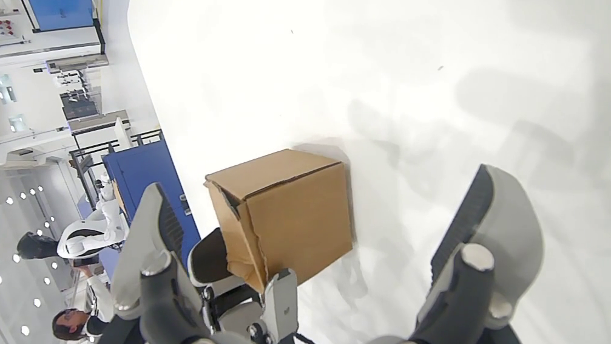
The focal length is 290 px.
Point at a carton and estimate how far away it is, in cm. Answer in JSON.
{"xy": [295, 217], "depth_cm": 20.0}
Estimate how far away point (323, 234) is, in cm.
21.9
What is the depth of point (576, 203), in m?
0.121
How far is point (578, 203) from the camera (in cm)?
12.0
